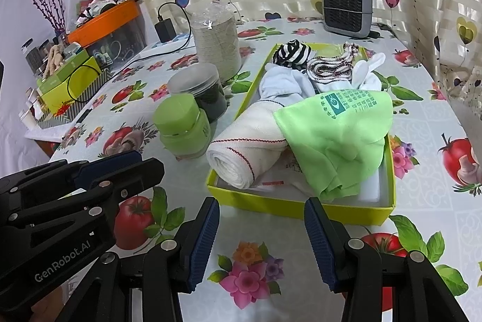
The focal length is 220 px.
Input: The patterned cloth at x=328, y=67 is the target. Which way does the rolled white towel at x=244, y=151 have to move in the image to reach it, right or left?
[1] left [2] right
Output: [2]
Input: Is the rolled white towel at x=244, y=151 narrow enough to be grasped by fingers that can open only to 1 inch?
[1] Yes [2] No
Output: [2]
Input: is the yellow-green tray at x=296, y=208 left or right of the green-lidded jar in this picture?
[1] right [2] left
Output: [1]
